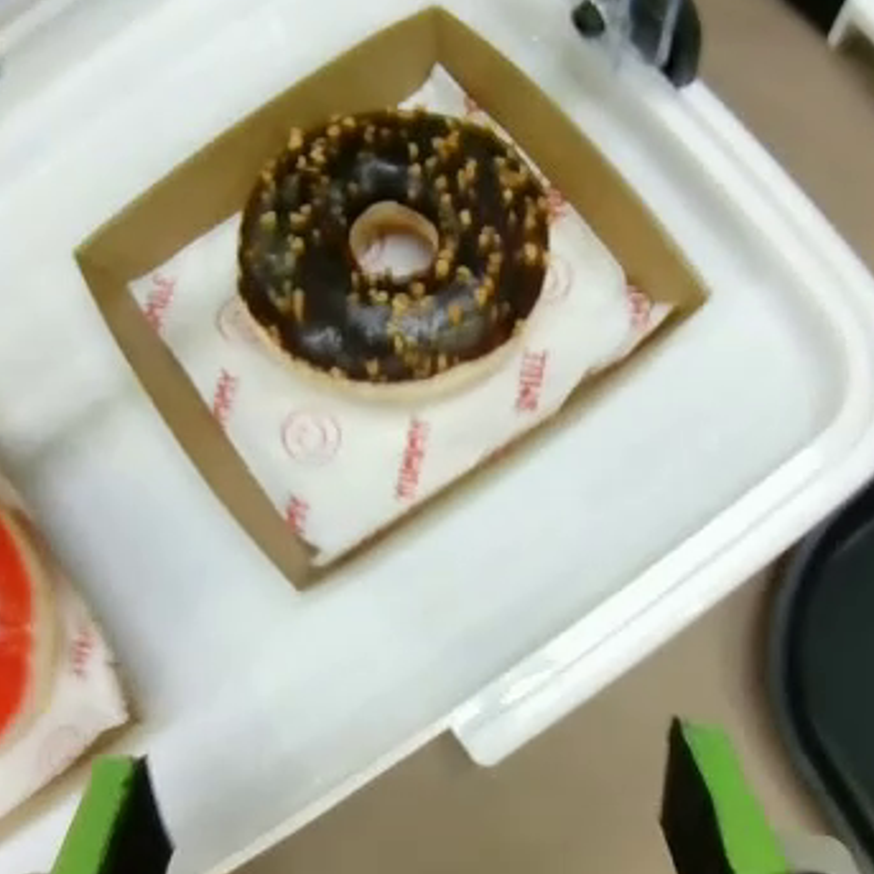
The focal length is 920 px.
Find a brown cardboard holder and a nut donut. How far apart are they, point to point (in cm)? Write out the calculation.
Brown cardboard holder: at (383, 67), depth ≈ 27.6 cm
Nut donut: at (434, 177), depth ≈ 25.8 cm
Offset in the image plane ≈ 4.6 cm
Depth offset = 27.6 - 25.8 = 1.8 cm
Straight-line distance = sqrt(offset in the image plane^2 + depth offset^2) = sqrt(4.6^2 + 1.8^2) = 4.9 cm
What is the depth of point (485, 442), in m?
0.275
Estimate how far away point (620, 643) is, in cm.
24.1
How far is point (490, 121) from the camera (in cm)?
28.2
